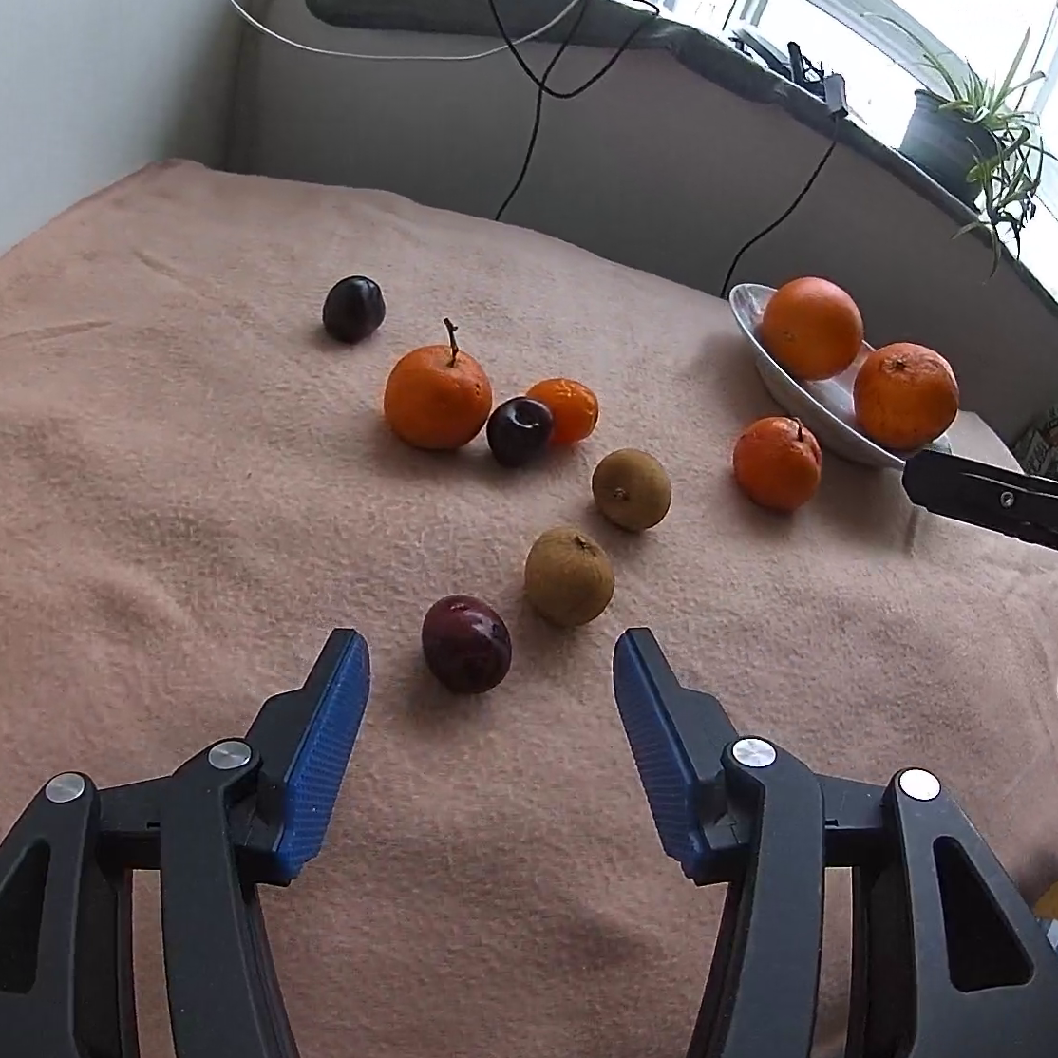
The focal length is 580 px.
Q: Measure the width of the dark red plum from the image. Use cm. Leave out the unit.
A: 2.2
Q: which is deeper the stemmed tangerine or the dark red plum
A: stemmed tangerine
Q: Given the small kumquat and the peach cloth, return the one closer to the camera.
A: peach cloth
